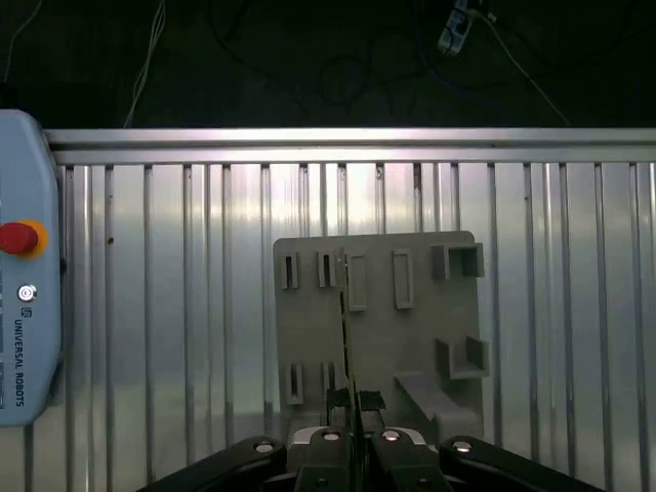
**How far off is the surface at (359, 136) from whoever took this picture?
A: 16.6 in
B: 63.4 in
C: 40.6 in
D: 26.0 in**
A: 16.6 in

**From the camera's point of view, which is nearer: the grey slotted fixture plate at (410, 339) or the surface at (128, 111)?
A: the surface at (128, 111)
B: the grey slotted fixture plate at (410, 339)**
B: the grey slotted fixture plate at (410, 339)

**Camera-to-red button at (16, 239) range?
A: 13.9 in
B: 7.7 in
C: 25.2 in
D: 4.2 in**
A: 13.9 in

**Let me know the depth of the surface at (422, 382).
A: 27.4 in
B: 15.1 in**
B: 15.1 in

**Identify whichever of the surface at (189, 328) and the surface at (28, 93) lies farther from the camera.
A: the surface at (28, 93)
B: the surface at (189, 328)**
A: the surface at (28, 93)

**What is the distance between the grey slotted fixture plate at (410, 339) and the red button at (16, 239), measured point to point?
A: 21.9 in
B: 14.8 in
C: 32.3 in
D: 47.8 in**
B: 14.8 in

